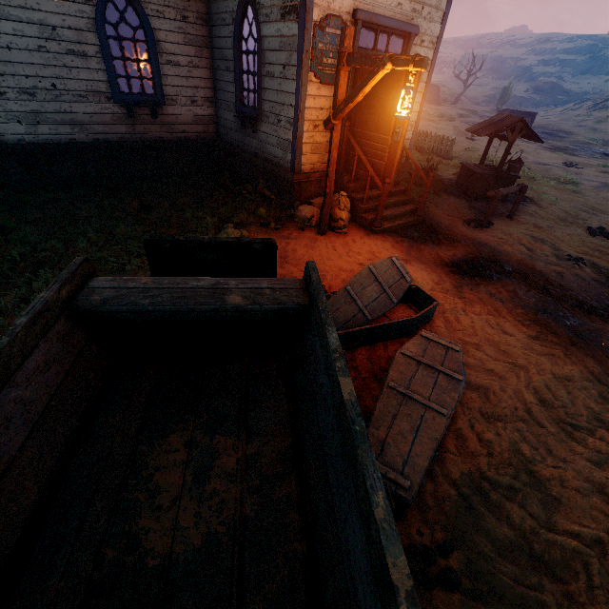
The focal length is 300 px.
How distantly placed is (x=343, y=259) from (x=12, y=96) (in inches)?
302

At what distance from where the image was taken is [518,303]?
5.14 m

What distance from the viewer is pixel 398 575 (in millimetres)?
871

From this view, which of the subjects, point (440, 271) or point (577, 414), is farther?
point (440, 271)

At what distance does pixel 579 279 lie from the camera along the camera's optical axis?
6.05 meters

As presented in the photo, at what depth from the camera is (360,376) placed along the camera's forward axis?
11.7ft

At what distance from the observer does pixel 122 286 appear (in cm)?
202

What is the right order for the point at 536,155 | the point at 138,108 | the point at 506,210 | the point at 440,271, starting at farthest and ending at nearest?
the point at 536,155 → the point at 506,210 → the point at 138,108 → the point at 440,271

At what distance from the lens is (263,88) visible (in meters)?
6.74

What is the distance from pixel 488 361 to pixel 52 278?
6213mm

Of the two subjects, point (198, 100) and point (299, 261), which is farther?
point (198, 100)

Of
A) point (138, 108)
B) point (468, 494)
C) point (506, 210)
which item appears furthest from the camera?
point (506, 210)

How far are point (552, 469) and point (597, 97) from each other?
53908mm

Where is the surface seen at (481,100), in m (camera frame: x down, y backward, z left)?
(-34.90, -52.06, -30.34)

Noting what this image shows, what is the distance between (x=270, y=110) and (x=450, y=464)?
23.9 ft

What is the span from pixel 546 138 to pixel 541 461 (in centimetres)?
3493

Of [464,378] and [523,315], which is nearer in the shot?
[464,378]

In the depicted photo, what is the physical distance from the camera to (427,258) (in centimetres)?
619

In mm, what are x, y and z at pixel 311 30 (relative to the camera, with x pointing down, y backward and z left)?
(-4833, -5379, -126)

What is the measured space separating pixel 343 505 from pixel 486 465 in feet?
7.17

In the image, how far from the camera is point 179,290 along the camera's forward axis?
6.68ft

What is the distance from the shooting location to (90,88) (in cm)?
696

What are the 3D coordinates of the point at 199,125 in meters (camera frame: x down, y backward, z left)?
(-5.12, -8.70, 3.00)
